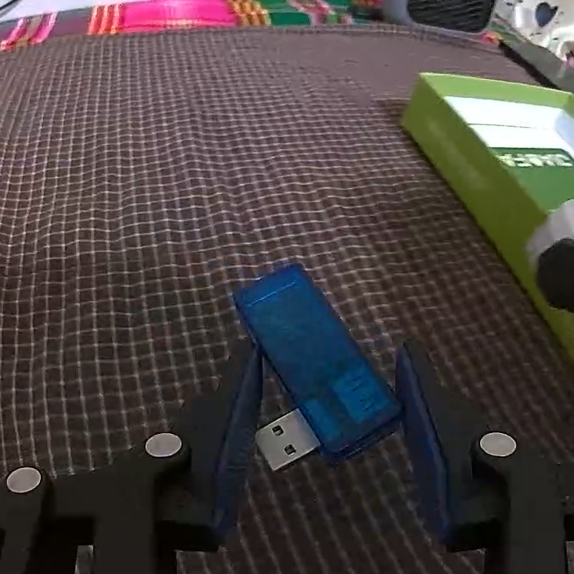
Q1. Loading items starting from the right side of the image, is the translucent blue USB stick at 315,364 loaded before or after the white bottle at 573,233?
A1. After

Q2. To move the white bottle at 573,233 away from the middle of the image, do I slide it right or left?
A2. Right

